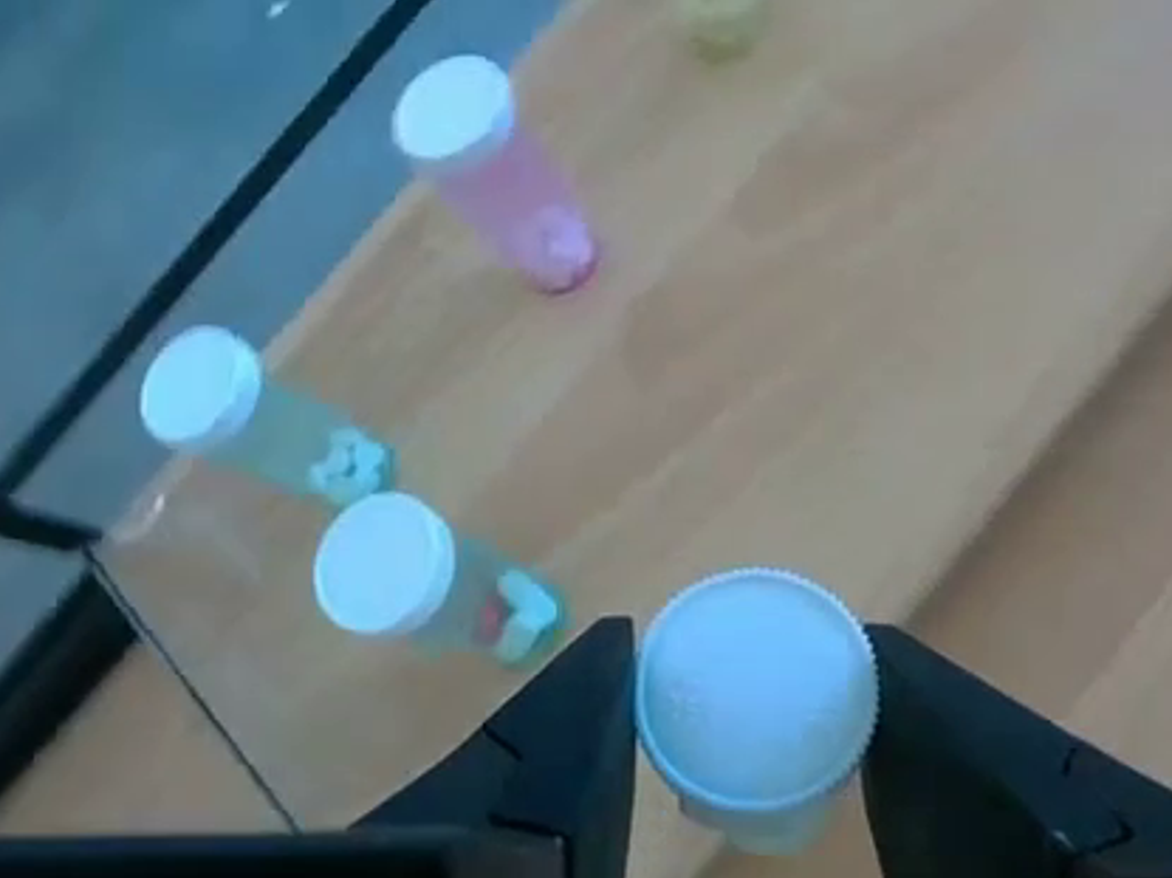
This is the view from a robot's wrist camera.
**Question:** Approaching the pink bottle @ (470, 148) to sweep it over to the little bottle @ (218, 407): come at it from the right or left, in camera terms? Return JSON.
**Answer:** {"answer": "right"}

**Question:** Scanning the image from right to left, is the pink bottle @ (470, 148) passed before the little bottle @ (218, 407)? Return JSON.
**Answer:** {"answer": "yes"}

